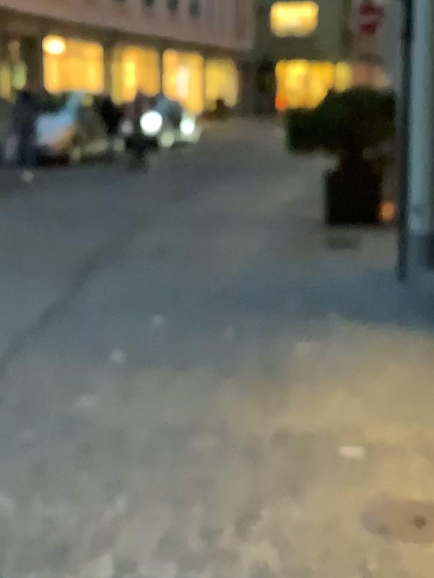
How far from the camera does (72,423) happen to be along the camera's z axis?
4597 millimetres

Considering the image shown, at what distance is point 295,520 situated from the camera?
348 cm

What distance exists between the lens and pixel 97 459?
4133 millimetres

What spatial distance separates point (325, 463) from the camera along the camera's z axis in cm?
402
